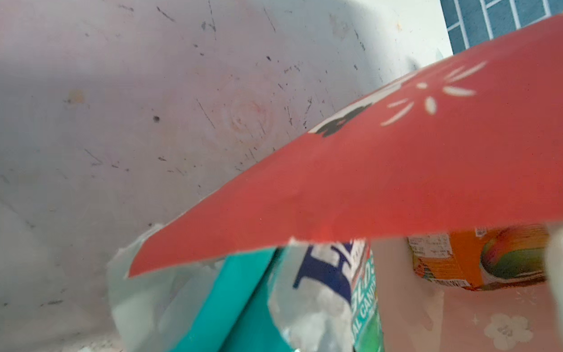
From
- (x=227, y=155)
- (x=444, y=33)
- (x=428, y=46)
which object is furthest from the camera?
(x=444, y=33)

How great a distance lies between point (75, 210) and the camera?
141 millimetres

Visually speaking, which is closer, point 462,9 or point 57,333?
point 57,333

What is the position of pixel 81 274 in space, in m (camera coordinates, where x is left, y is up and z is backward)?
(0.080, -0.038, -0.137)

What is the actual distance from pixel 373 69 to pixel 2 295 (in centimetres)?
30.0

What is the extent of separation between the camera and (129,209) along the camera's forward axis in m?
0.15

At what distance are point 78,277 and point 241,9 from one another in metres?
0.17

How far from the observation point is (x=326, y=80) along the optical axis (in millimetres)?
254

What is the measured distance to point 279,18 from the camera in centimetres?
23.3

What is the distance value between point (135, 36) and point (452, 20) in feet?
1.90

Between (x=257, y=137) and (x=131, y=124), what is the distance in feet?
0.23

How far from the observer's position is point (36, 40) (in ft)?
0.48

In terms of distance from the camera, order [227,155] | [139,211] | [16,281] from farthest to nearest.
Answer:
[227,155]
[139,211]
[16,281]

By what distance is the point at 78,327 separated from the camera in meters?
0.13

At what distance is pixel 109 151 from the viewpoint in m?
0.15

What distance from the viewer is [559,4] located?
0.41 meters

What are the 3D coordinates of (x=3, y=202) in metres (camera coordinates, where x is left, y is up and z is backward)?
(0.101, -0.009, -0.129)

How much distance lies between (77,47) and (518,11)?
60.5 centimetres

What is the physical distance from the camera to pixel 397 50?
34.5 cm

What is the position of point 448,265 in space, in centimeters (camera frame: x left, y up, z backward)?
(-15.2, -7.6, -25.2)

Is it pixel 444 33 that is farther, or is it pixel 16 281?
pixel 444 33

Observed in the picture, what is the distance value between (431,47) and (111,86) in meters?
0.41

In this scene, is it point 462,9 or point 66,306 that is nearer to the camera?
point 66,306
